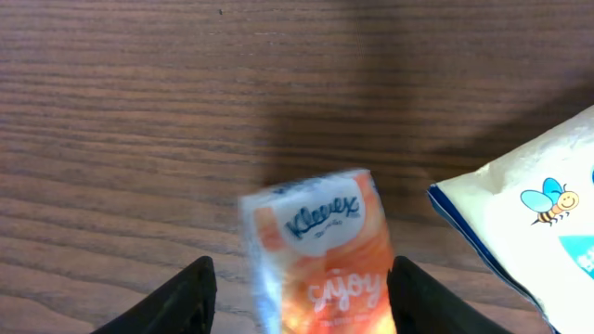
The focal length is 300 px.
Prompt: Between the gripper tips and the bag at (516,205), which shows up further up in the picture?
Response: The bag at (516,205)

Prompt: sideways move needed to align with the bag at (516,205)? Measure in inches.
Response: right by 3

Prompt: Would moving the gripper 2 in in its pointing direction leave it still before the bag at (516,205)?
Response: No

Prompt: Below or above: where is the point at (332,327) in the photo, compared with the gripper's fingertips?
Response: Below

